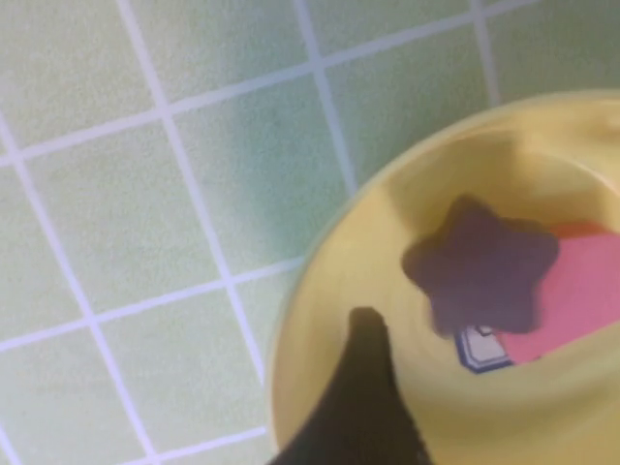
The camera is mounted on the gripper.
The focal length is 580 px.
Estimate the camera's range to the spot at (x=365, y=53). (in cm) 14.8 cm
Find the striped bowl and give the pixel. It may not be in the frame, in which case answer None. None
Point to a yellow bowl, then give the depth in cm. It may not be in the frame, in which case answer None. (x=320, y=320), 15.7 cm
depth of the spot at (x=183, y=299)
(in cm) 16.7 cm
